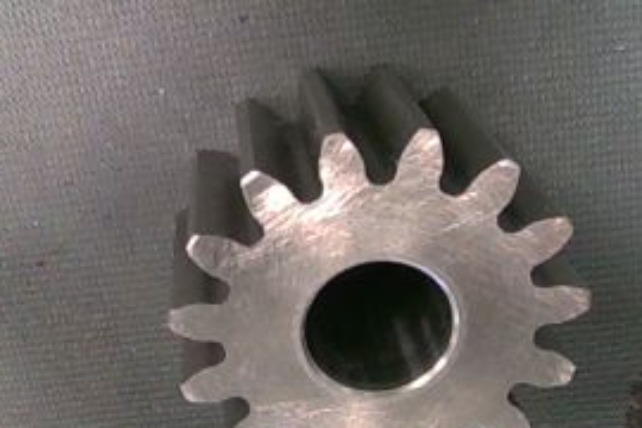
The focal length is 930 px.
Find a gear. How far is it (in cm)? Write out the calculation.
Location: (374, 312)
Endpoints: (247, 404), (503, 156)
Apparent size = sqrt((503 - 247)**2 + (404 - 156)**2) = 356 px
Physical size ~ 3.7 cm
Depth = focal length * physical size / apparent size = 930 * 3.7 / 356 = 9.7 cm
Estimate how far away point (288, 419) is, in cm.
10.0
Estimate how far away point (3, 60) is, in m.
0.11
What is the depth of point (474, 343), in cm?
9.8
